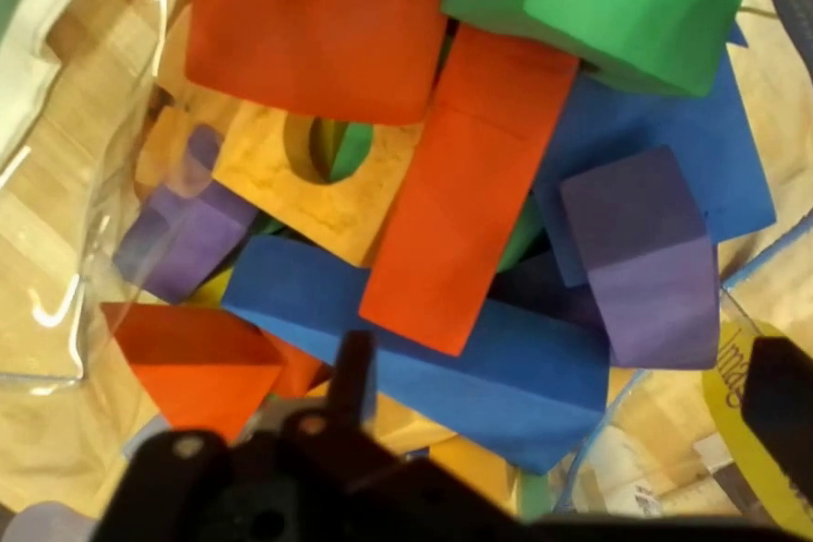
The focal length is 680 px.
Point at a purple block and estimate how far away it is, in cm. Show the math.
Pixel: (647, 266)
Edges: (590, 291), (714, 243)
Apparent size = √((714 - 590)² + (291 - 243)²) = 133 px
Actual size ≈ 3.8 cm
Distance from the camera = focal length · actual size / apparent size = 680 · 3.8 / 133 = 19.4 cm
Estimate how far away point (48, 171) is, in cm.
38.7
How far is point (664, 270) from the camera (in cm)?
20.6
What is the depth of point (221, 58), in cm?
17.6
